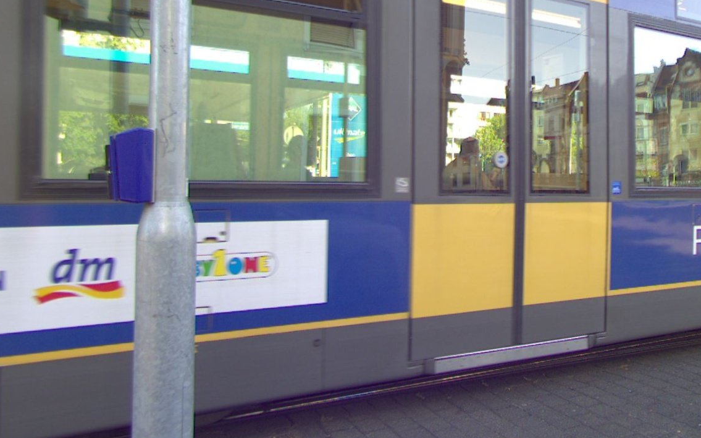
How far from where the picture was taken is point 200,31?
3.05 meters

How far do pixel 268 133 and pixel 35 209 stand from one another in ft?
3.49

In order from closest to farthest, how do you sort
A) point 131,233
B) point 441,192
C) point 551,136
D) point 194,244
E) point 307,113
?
point 131,233, point 194,244, point 307,113, point 441,192, point 551,136

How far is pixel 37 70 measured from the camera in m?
2.66

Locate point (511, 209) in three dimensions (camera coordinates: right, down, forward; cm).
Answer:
(99, -5, 368)

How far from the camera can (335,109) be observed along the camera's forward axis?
321 centimetres

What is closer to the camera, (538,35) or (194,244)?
(194,244)

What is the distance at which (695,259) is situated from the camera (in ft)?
14.5

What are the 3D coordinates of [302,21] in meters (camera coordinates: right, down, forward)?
(-0.24, -0.97, 3.11)

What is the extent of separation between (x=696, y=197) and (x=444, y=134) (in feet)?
7.52

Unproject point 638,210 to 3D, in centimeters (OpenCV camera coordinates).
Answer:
(206, -5, 413)

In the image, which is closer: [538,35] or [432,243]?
[432,243]

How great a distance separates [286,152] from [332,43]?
1.97ft

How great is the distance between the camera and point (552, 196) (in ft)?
12.6

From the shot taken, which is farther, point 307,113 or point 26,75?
point 307,113

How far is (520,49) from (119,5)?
314cm

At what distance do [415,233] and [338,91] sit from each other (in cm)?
87

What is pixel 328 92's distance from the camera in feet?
10.4

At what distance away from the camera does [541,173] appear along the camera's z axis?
3886 millimetres

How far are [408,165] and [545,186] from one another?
8.41 feet

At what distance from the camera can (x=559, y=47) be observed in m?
3.79

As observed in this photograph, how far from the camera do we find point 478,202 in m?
3.59

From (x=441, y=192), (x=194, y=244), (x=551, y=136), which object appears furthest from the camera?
(x=551, y=136)
